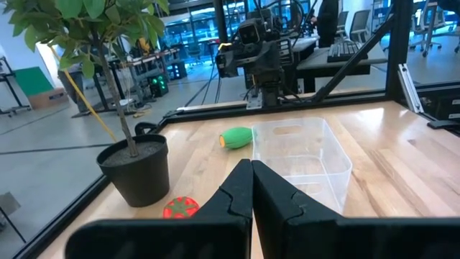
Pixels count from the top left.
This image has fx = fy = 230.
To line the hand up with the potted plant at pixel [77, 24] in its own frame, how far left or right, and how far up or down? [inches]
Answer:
8.9 to the left and 3.4 up
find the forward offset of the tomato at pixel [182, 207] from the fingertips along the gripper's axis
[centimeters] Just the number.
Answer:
17.7
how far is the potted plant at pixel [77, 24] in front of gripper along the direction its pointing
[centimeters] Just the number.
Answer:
25.5
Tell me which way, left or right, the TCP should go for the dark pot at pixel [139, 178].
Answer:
left
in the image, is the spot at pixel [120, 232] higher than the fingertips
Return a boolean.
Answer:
False
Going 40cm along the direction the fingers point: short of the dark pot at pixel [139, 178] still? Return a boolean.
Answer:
False
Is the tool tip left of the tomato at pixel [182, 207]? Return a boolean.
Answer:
False
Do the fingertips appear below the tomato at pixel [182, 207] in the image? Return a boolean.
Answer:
False
